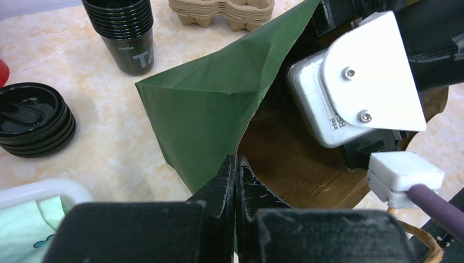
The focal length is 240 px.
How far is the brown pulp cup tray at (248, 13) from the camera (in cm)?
48.8
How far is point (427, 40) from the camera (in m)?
0.132
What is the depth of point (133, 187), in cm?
32.9
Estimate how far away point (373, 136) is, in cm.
10.6
